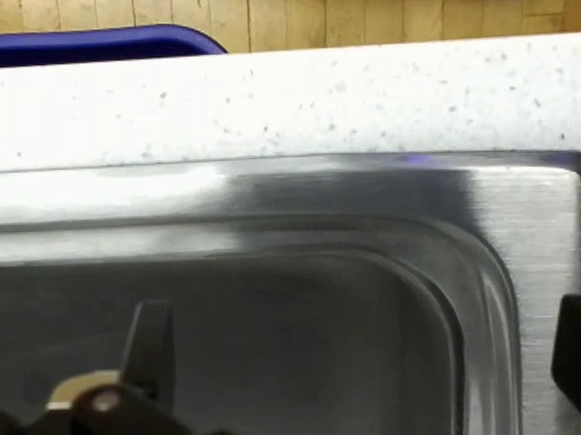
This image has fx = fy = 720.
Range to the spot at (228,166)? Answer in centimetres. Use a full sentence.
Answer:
Seen from the camera, the spot at (228,166) lies at a depth of 28.6 cm.
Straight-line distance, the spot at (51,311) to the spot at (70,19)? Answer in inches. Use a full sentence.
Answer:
Taking depth into account, the spot at (51,311) and the spot at (70,19) are 32.9 in apart.
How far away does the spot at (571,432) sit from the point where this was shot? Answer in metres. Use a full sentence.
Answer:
The range from the camera to the spot at (571,432) is 0.321 m.
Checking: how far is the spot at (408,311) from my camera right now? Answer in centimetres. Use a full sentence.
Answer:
In this image, the depth of the spot at (408,311) is roughly 37.3 cm.
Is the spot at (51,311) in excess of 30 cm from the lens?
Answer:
yes
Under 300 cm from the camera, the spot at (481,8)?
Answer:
yes
